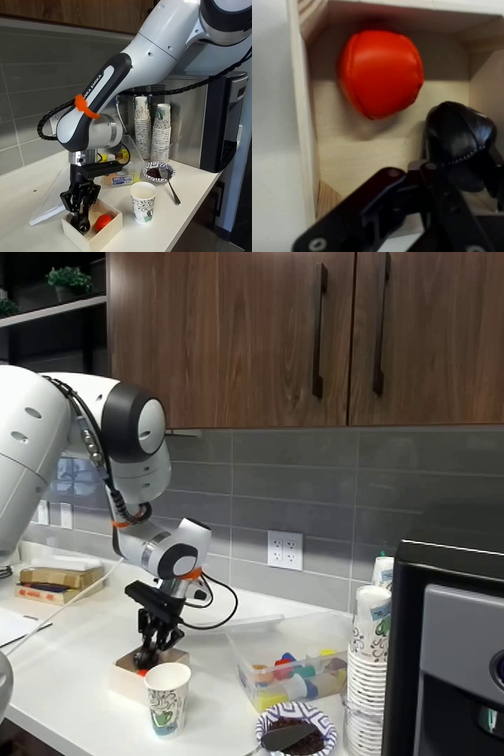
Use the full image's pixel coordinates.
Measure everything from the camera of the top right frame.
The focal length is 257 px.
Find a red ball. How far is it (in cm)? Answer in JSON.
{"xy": [381, 74], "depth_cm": 14.7}
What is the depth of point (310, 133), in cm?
14.3
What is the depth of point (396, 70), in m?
0.149
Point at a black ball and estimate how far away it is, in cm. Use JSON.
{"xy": [458, 131], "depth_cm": 15.5}
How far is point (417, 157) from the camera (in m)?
0.213
